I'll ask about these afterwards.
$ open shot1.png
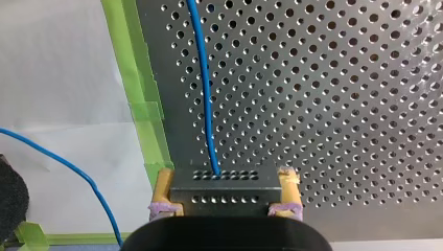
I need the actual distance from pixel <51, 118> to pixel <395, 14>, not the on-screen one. 0.442 meters
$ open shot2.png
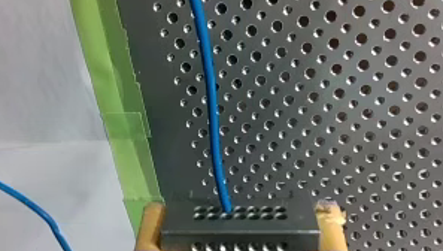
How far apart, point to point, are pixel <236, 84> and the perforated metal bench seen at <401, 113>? 0.135 meters
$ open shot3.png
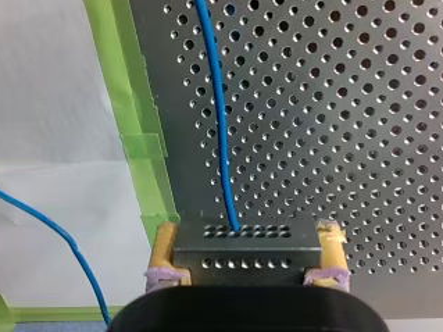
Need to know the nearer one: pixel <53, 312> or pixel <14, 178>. Pixel <14, 178>
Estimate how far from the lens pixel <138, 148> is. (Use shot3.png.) 0.409 meters
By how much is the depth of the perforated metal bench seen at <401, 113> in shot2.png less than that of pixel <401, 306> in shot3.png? 0.074 meters
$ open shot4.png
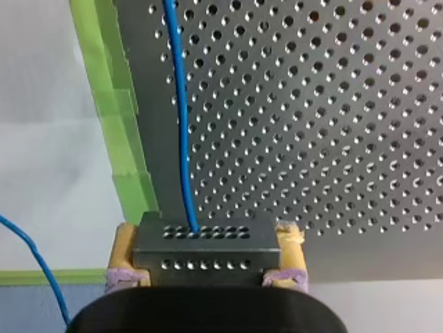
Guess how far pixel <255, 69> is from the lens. 0.370 meters
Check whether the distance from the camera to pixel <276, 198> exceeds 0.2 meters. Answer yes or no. Yes
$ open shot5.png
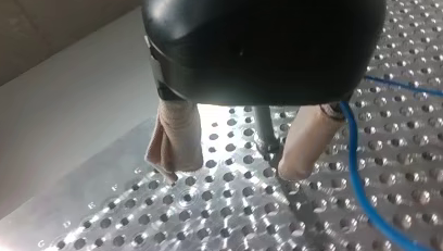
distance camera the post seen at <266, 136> 0.233 meters
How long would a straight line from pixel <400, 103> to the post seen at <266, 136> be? 0.102 meters
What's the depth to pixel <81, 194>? 0.253 meters
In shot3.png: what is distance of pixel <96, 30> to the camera 0.367 meters
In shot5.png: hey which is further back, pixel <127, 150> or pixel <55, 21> Pixel <55, 21>
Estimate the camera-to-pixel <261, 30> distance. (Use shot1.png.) 0.338 meters
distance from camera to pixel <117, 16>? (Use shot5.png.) 2.381 meters
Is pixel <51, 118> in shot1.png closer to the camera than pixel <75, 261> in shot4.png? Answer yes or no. Yes
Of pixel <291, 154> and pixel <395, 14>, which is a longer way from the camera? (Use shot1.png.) Pixel <291, 154>
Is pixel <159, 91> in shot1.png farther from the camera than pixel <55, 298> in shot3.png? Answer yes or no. No
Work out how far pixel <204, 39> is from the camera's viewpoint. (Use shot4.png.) 0.362 meters
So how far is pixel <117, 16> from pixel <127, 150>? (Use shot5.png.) 2.339 meters
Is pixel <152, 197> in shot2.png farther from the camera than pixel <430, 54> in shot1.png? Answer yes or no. Yes
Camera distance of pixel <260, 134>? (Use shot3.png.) 0.379 meters
